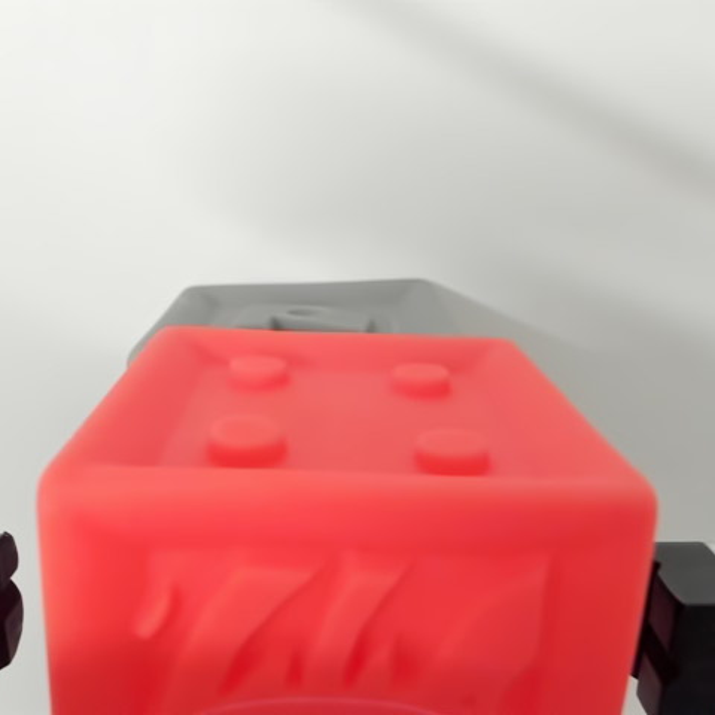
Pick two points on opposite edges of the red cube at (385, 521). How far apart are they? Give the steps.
Actual size ≈ 5.3 cm
Edge pixels: (40, 521), (654, 521)
Apparent size = 654 - 40 = 614 px
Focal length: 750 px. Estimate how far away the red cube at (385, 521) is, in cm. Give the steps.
Distance = focal length · actual size / apparent size = 750 · 5.3 / 614 = 6.5 cm
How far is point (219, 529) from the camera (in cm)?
6.5
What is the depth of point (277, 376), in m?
0.090
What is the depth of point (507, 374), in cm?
9.5
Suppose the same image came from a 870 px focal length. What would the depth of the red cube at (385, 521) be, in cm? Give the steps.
Distance = focal length · actual size / apparent size = 870 · 5.3 / 614 = 7.5 cm
